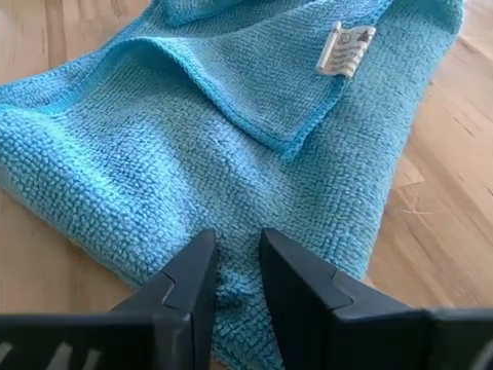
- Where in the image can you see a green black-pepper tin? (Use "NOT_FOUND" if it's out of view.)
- NOT_FOUND
- Locate the white tag with one point. (Use "NOT_FOUND" if it's out of view.)
- (343, 46)
